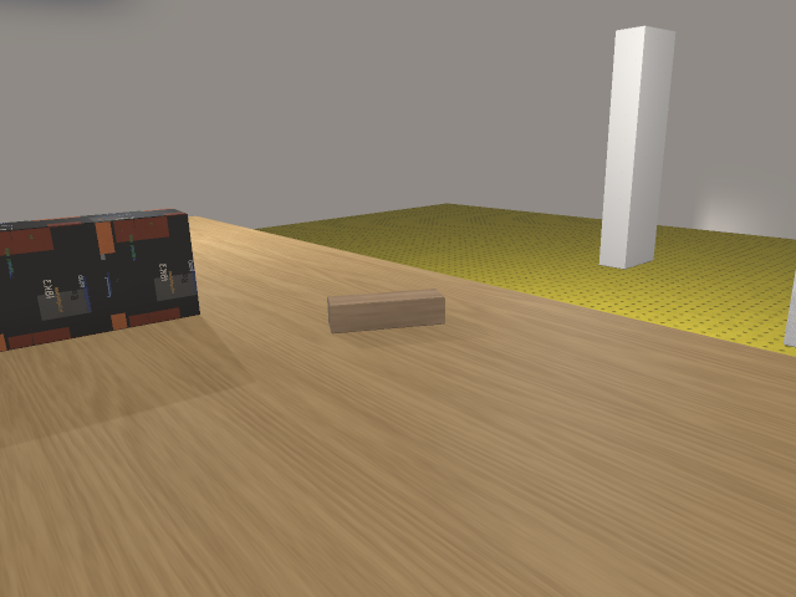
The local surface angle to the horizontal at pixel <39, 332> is 90 degrees.
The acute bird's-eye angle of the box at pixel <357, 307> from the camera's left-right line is 11 degrees.
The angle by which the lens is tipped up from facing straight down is 74 degrees.
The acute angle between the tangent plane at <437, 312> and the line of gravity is 0 degrees.
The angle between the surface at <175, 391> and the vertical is 90 degrees.
